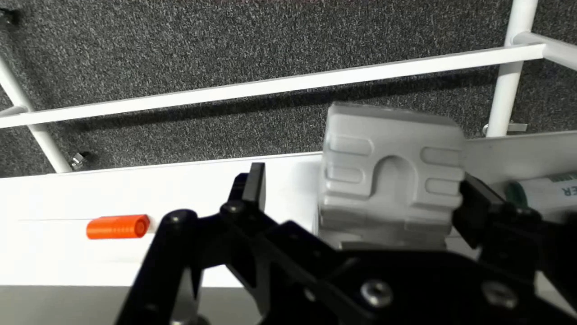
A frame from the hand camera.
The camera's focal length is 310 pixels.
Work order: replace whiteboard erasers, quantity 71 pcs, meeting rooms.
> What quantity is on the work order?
71 pcs
> From where this photo was taken, how far away is the grey whiteboard eraser at column 392, row 144? Roughly is fine.
139 mm
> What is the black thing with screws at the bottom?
A gripper
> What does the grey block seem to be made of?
The grey block seems to be made of moulded plastic.
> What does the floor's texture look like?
The floor has a speckled dark grey, carpet-like texture.
